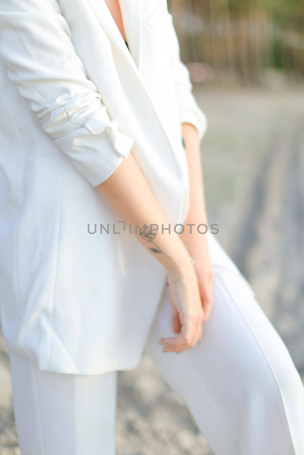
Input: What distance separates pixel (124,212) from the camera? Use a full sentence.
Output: Pixel (124,212) is at a depth of 92.0 cm.
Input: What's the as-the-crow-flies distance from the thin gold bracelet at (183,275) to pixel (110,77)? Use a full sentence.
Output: The thin gold bracelet at (183,275) and pixel (110,77) sit about 30.7 cm from each other.
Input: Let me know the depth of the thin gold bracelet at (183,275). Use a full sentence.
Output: Measured from the camera, the thin gold bracelet at (183,275) is 97.7 cm away.
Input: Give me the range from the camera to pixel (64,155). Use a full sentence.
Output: The depth of pixel (64,155) is 90.5 cm.
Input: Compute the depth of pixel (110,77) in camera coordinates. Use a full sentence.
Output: The depth of pixel (110,77) is 88.9 cm.
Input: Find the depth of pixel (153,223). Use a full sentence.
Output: Pixel (153,223) has a depth from the camera of 92.5 cm.
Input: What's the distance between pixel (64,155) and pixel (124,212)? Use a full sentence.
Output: The direct distance between pixel (64,155) and pixel (124,212) works out to 11.4 cm.
